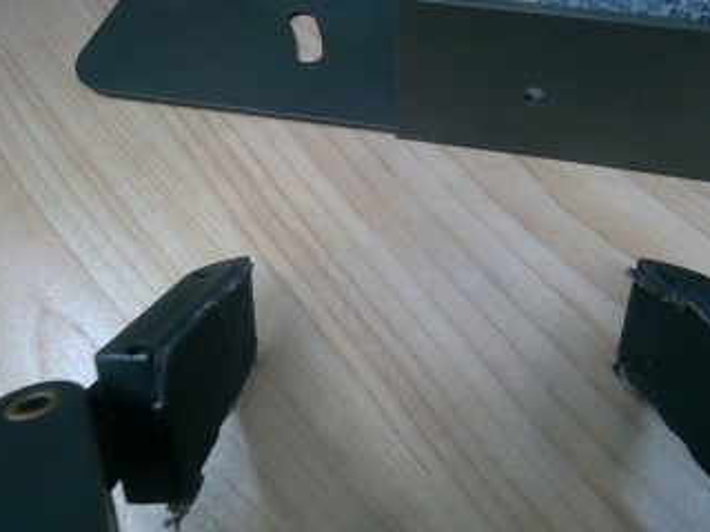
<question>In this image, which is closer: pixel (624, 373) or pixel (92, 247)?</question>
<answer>Pixel (624, 373)</answer>
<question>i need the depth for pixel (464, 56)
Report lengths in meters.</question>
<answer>About 0.104 meters</answer>
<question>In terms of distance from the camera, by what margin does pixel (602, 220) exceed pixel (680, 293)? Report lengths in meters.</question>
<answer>About 0.045 meters</answer>
